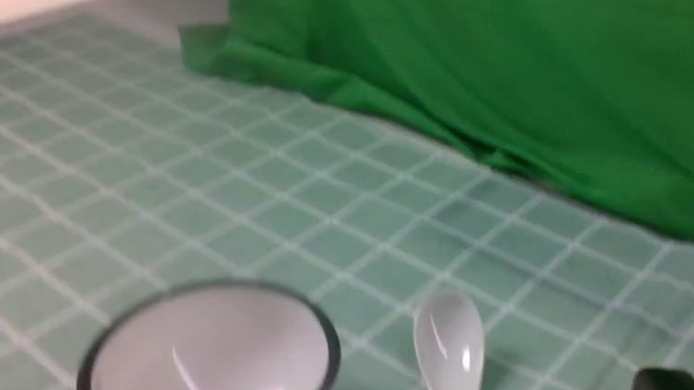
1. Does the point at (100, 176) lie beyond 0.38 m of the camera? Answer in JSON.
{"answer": true}
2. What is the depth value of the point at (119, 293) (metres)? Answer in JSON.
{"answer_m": 0.509}
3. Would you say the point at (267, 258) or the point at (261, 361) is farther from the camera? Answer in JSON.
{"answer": "point at (267, 258)"}
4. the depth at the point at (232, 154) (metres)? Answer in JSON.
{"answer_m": 0.651}
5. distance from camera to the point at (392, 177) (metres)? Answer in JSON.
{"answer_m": 0.614}
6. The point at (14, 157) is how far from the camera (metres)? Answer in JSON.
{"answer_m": 0.655}
